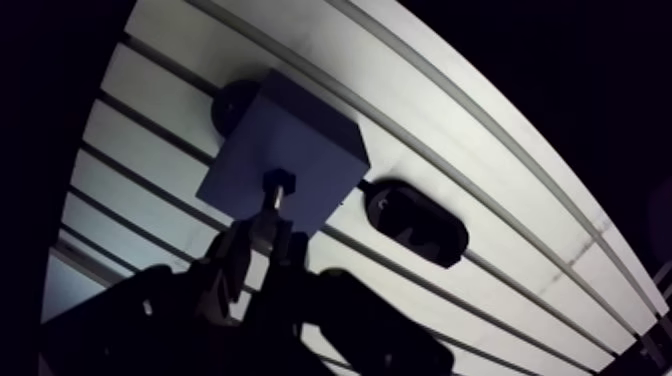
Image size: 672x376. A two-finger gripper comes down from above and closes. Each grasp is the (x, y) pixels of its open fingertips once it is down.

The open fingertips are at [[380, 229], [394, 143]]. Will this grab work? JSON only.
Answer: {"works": false, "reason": "slips"}

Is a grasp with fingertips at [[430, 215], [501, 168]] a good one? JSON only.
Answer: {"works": false, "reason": "finger_hits_object"}

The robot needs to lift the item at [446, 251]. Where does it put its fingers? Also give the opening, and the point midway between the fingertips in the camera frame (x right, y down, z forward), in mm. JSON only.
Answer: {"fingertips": [[386, 244], [457, 198]], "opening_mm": 70, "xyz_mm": [73, 20, 307]}

